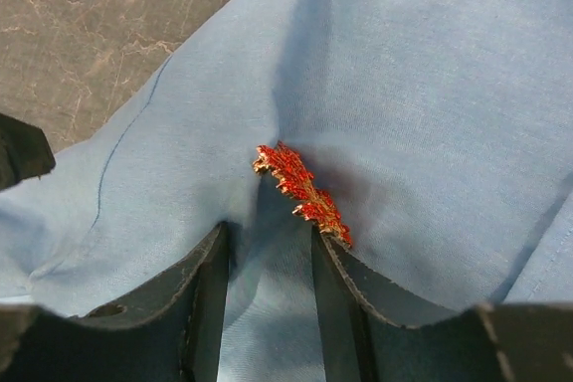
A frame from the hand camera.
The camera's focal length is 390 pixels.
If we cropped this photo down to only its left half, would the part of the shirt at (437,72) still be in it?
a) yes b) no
b)

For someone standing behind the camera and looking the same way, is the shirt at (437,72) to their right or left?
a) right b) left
a)

